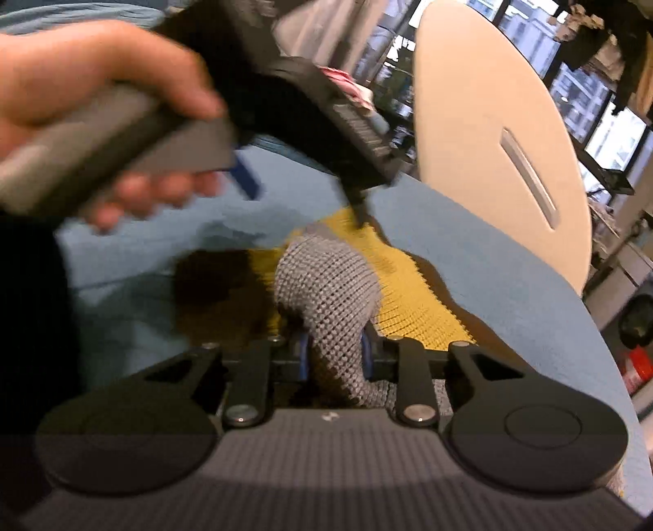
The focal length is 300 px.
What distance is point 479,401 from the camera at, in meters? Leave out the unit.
0.060

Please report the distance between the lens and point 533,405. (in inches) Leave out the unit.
2.1

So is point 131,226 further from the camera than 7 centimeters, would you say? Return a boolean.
true

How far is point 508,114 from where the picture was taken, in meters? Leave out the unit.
0.639

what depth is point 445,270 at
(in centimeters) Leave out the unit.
31.1

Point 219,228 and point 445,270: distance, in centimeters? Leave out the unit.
23.0

